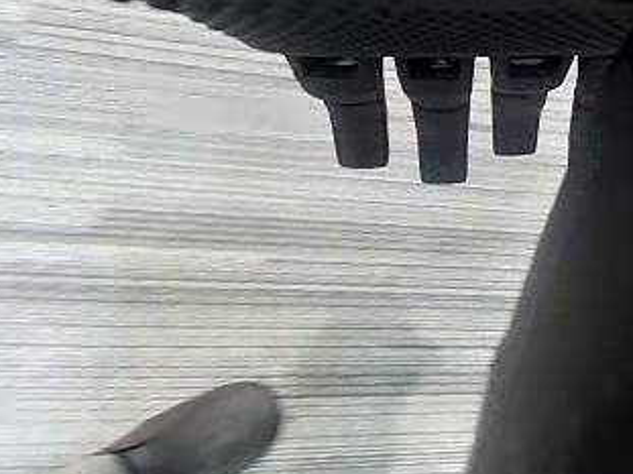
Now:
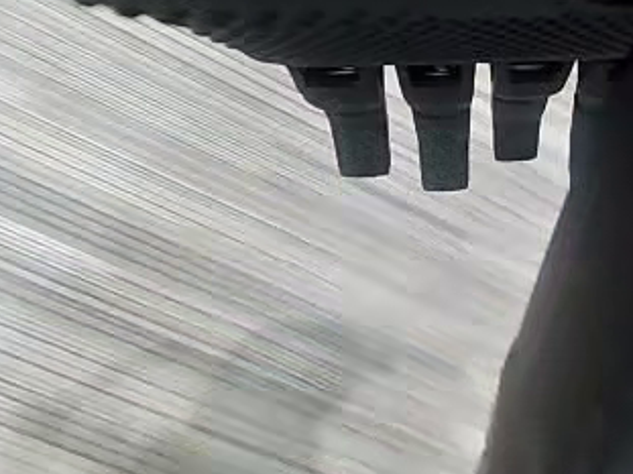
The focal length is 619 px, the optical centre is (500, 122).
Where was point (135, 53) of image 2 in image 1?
[207, 71]
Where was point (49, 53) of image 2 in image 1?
[142, 99]
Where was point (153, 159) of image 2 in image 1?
[268, 148]
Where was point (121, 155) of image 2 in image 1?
[242, 155]
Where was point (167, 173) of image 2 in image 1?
[285, 154]
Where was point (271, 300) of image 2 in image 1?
[413, 215]
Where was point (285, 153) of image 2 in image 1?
hidden
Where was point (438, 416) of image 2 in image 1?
hidden
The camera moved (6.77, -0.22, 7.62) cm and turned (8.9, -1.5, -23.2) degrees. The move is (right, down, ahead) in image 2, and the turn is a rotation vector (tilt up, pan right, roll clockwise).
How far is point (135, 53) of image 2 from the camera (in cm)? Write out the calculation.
In image 1: (207, 71)
Lens distortion: small
With the camera's turn undone = (207, 71) rotated by (-8.9, 1.5, 23.2) degrees = (254, 59)
Shift in x = 254 - 135 = 119 px
Pixels from centre = 254 - 500 = -246 px
Depth = (focal length × move right - pixels from centre × move ahead) / shift = (619 × 6.77 - (-246) × 7.62) / 119 = (4190.63 - (-1874.52)) / 119 = 6065.15 / 119 = 51.0 cm
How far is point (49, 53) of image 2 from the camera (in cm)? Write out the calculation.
In image 1: (142, 99)
Lens distortion: small
With the camera's turn undone = (142, 99) rotated by (-8.9, 1.5, 23.2) degrees = (185, 59)
Shift in x = 185 - 49 = 136 px
Pixels from centre = 185 - 500 = -315 px
Depth = (focal length × move right - pixels from centre × move ahead) / shift = (619 × 6.77 - (-315) × 7.62) / 136 = (4190.63 - (-2400.3)) / 136 = 6590.93 / 136 = 48.5 cm
